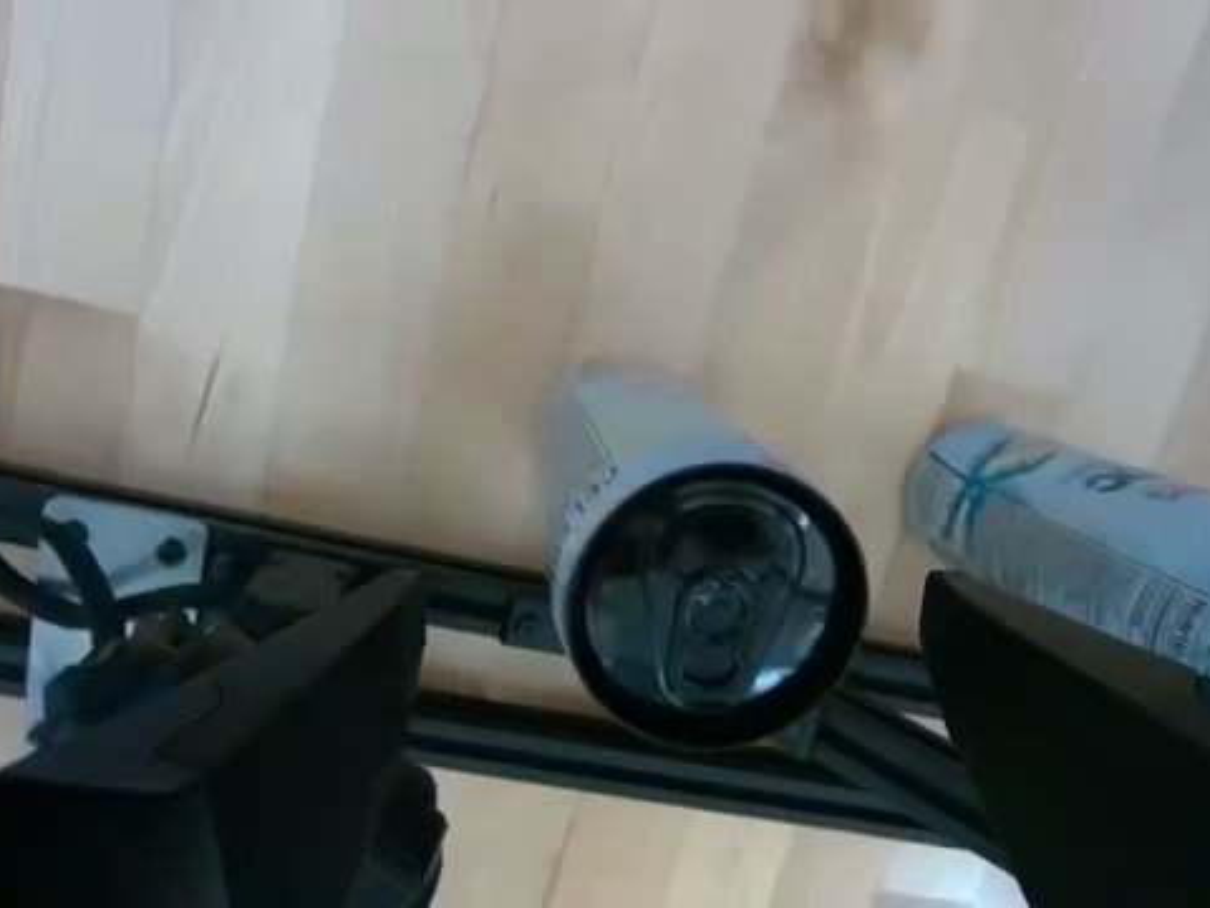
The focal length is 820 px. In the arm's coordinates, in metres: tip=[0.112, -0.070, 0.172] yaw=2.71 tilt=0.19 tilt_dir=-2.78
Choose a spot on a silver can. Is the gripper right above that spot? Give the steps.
Silver can: pixel (709, 593)
Spot straight below the gripper: (622, 529)
Error right in the picture ~ 0.016 m
Error up in the picture ~ -0.013 m
Picture right, in the arm's axes = (cos(yaw), sin(yaw)) = (cos(2.71), sin(2.71)) = (-0.908, 0.418)
Picture up, in the arm's axes = (-sin(yaw), cos(yaw)) = (-0.418, -0.908)
Move = error right * picture right + error up * picture up = 0.016 * (-0.908, 0.418) + (-0.013) * (-0.418, -0.908) = (-0.009, 0.018) m
New position = tip + move = (0.112, -0.070) + (-0.009, 0.018) = (0.103, -0.052) m
Length of the move = sqrt((-0.009)**2 + 0.018**2) = 0.02012 m
Lined up (within 0.02 m)? 0.02012 >= 0.02, so no
